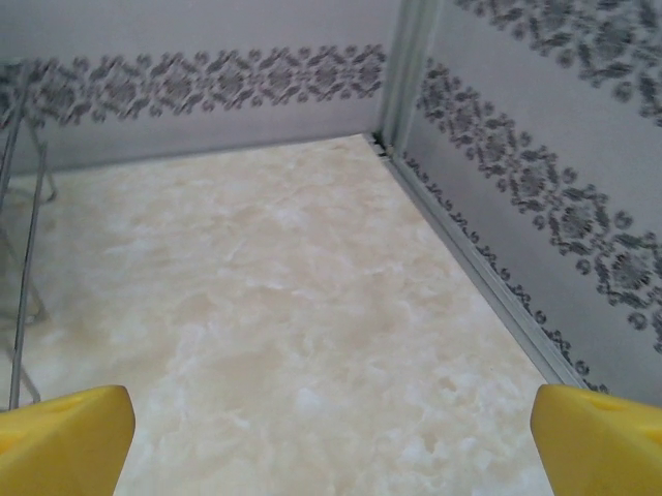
If you measured straight from the point at x=342, y=408 to the point at x=235, y=118 with a ruler, what would you get in millimetres?
Answer:
375
What's the depth of the point at x=592, y=307 in this frame in millimetres?
Answer:
347
What's the range from the camera to the point at x=471, y=240 in millimetres?
Answer:
476
Pick the farther one: the point at x=235, y=118 or the point at x=342, y=408.
Answer:
point at x=235, y=118
Find the depth of the point at x=366, y=212. Give it in millimetres.
Answer:
446
How far into the scene is the point at x=433, y=456, counting from the camera in millimetres?
Answer:
278
Distance of the point at x=433, y=456 relative to the point at x=471, y=240 in millimetres?
Answer:
268
Let me know whether the point at x=316, y=407 is farther from the camera than 700 millimetres. (yes/no)
Answer:
No
